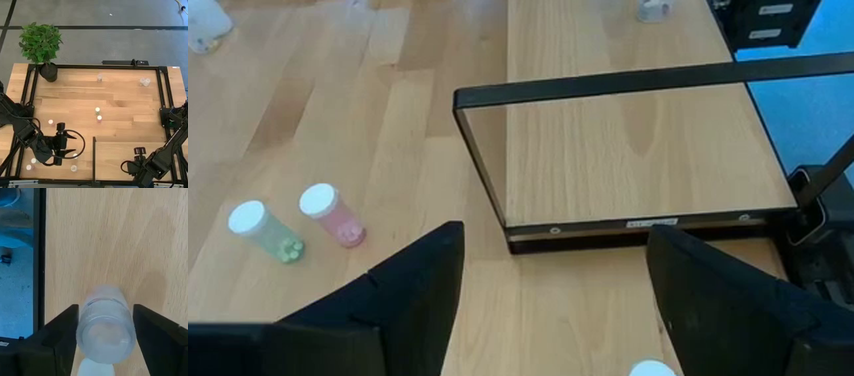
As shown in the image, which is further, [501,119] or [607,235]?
[501,119]

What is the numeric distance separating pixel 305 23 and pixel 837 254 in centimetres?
62.3

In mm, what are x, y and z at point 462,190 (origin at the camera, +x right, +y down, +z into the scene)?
(-52, 2, 381)

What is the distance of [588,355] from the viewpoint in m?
0.29

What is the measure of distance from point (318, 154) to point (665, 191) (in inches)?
12.92

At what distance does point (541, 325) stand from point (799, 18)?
642 mm

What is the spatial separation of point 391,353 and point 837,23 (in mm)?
2181

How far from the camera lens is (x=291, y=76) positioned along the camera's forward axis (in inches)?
19.56

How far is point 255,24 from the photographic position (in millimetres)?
567

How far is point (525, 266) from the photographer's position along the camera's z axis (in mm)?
335

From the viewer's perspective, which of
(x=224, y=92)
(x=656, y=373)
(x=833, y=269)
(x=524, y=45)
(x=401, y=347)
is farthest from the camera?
(x=224, y=92)

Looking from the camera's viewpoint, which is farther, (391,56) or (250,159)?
(391,56)

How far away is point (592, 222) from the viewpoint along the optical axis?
301 mm

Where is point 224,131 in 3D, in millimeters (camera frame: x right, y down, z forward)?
(-322, -60, 456)

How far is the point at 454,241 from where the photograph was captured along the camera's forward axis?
0.09 metres

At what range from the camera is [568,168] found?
32.6 cm

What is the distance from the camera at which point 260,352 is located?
0.120 feet

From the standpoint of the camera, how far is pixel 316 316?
0.06 meters

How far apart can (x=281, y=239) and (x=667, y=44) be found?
37.3 cm

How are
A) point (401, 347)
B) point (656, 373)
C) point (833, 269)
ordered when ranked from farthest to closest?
point (833, 269), point (656, 373), point (401, 347)

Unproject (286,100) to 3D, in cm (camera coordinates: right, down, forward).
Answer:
(-26.4, -9.8, 47.5)

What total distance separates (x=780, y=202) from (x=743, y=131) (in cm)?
6.4

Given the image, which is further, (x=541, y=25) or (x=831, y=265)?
(x=541, y=25)
